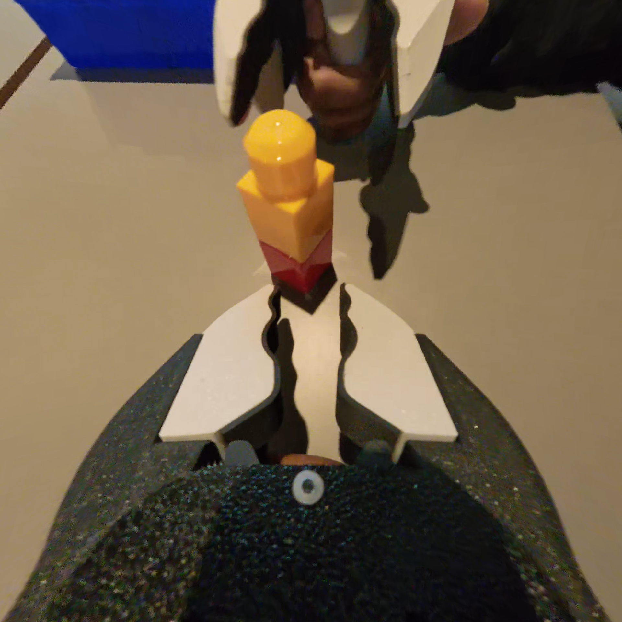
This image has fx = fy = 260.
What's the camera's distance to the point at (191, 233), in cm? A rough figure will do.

20

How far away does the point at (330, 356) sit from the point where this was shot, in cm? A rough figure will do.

16

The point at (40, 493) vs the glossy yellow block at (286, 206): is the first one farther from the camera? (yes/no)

yes

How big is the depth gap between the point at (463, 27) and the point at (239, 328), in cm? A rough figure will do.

3

